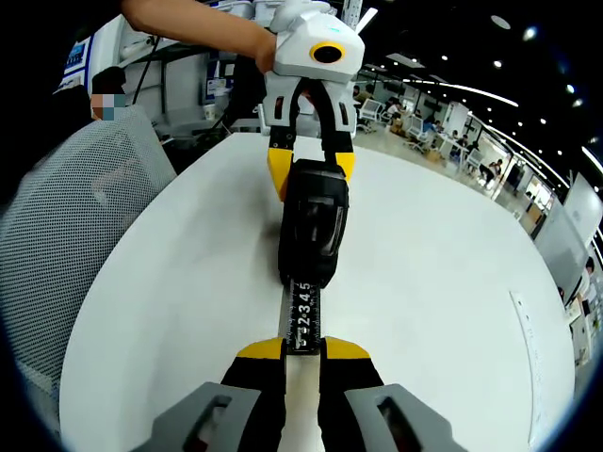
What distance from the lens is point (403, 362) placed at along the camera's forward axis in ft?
0.414

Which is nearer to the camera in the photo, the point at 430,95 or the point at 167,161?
the point at 167,161

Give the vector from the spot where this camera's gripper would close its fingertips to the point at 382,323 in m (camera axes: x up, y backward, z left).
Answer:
(-0.009, -0.026, -0.063)

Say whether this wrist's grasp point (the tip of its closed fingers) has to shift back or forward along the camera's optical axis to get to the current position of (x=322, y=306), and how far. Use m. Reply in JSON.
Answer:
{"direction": "forward", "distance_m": 0.032}

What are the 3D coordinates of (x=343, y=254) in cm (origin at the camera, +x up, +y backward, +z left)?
(-1.5, -20.2, -4.1)

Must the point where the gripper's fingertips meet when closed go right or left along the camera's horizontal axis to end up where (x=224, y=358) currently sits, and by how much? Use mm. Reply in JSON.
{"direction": "left", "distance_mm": 59}

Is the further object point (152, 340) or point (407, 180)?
point (407, 180)

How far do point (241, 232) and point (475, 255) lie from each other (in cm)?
35.5

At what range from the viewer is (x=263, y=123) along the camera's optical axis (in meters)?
0.155

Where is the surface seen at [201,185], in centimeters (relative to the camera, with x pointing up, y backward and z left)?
(8.2, -26.2, 15.2)

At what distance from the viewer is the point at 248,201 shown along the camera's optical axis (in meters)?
0.247

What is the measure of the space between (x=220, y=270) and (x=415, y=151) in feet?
15.159

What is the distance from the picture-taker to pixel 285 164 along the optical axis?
0.536 ft

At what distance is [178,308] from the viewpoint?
0.133 m

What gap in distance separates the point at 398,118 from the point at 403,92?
39.90 inches

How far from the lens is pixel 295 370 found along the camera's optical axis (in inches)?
4.62

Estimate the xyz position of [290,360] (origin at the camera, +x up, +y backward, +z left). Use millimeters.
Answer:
(-84, -122, 9)

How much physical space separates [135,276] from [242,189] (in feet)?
0.590

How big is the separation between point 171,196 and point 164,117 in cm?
155.4

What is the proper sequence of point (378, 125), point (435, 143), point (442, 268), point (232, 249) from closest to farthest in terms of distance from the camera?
1. point (232, 249)
2. point (442, 268)
3. point (435, 143)
4. point (378, 125)

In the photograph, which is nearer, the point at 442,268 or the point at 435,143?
the point at 442,268

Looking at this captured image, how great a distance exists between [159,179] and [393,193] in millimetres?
400

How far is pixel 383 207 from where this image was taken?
282mm

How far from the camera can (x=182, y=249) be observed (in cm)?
17.6

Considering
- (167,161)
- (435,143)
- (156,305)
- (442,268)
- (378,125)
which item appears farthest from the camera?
(378,125)

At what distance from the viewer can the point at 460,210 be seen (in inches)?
13.71

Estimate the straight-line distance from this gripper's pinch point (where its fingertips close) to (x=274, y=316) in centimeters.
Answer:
3.3
